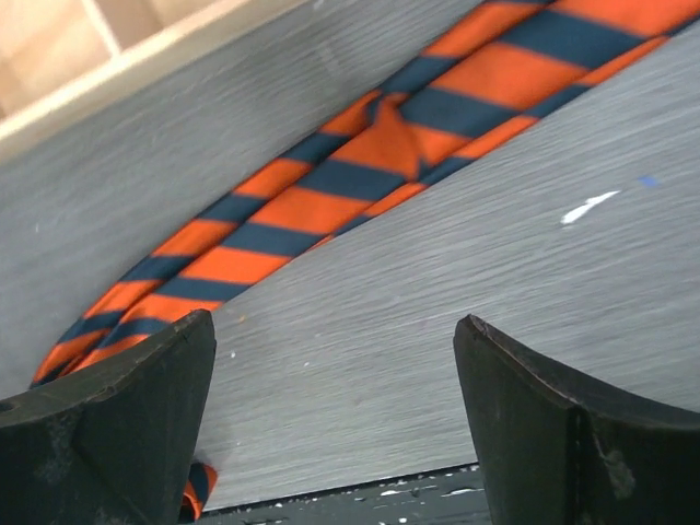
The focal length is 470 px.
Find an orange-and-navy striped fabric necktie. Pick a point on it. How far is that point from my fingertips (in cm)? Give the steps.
Where the fingertips would meet: pixel (333, 326), depth: about 14.9 cm
Orange-and-navy striped fabric necktie: pixel (527, 51), depth: about 20.4 cm
Forward = object depth - fingertip depth = 20.4 - 14.9 = 5.5 cm
Right of the fingertips: about 8.3 cm
Down from the fingertips: about -11.2 cm
Total distance = sqrt(forward^2 + right^2 + down^2) = sqrt(5.5^2 + 8.3^2 + (-11.2)^2) = 15.0 cm
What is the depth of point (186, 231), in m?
0.27
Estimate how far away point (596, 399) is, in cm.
7.9
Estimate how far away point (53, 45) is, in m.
0.24
